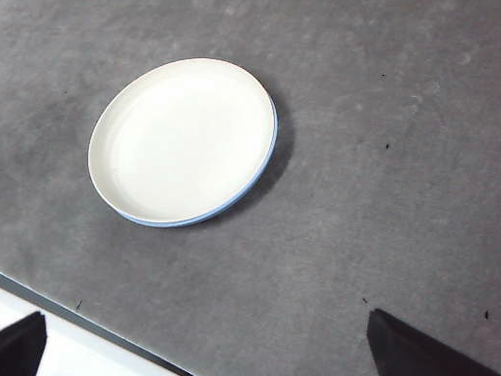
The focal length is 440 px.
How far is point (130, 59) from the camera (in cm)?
59.9
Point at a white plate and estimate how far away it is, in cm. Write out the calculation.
Position in the image: (183, 142)
Edges: (115, 209), (250, 75)
Span in pixels = sqrt((250 - 115)^2 + (209 - 75)^2) = 190 px
Physical span ≈ 19.8 cm
Depth = focal length * physical span / span in pixels = 440 * 19.8 / 190 = 45.9 cm
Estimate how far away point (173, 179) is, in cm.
46.0
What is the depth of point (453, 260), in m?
0.337
